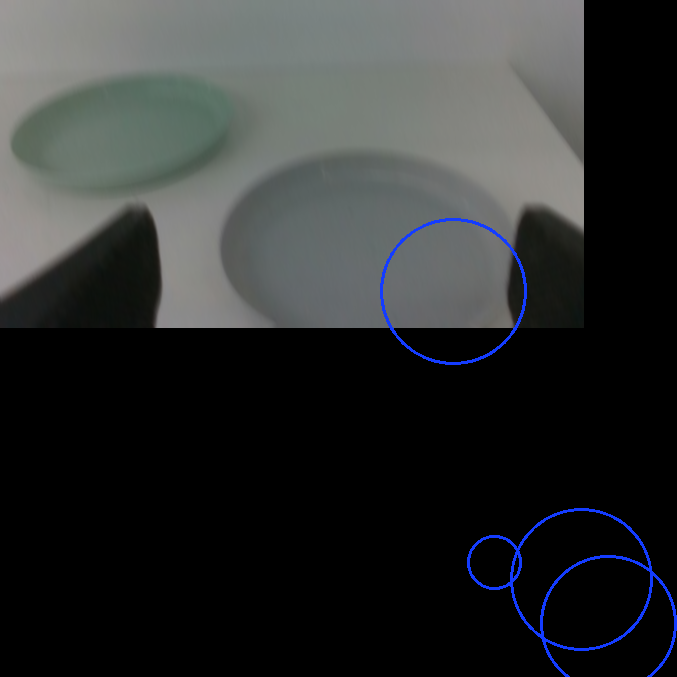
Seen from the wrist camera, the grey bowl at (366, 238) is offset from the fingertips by four centimetres right.
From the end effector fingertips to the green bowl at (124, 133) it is forty-five centimetres.
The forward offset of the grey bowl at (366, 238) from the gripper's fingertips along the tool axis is twenty-three centimetres.
